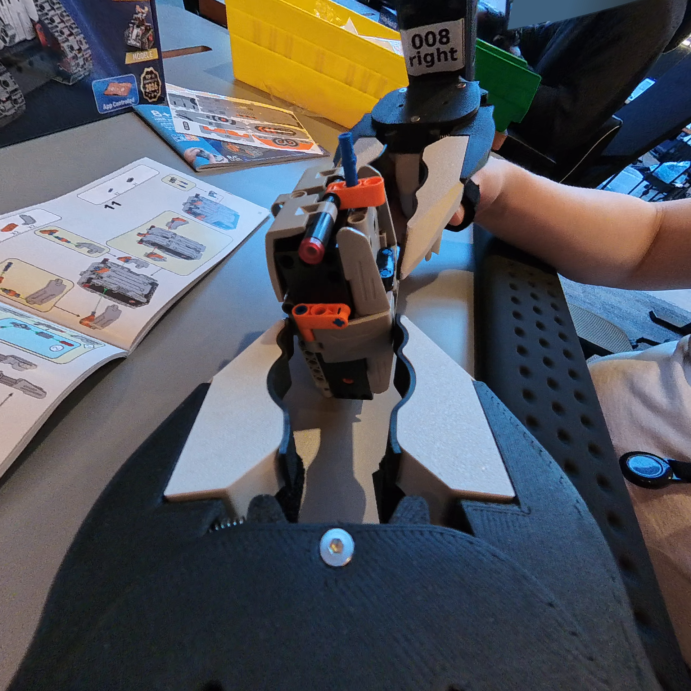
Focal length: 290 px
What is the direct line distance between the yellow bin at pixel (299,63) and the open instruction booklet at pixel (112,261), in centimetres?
roughly 42.3 centimetres
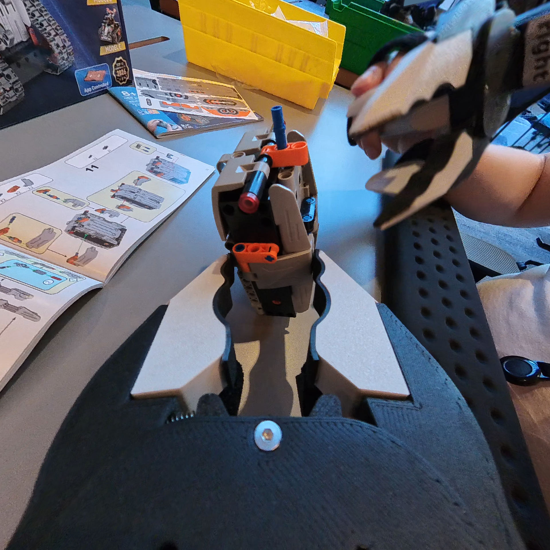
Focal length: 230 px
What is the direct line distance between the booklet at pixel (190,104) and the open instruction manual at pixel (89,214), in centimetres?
roughly 26.3 centimetres
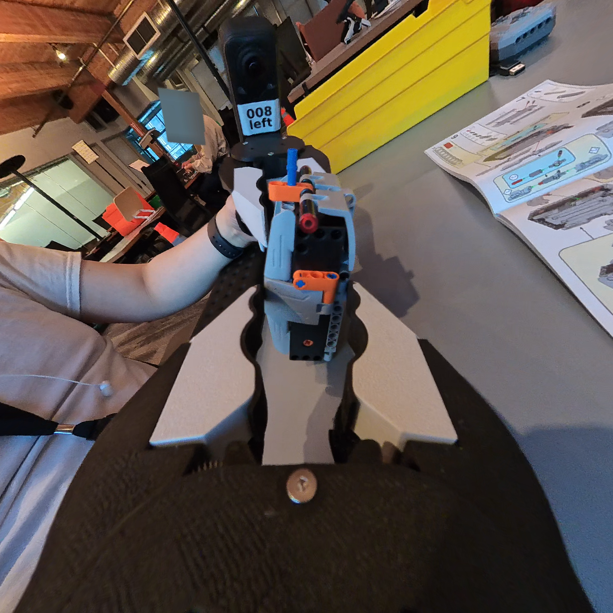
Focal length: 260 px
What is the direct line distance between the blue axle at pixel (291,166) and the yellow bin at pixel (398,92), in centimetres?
roughly 35.7 centimetres
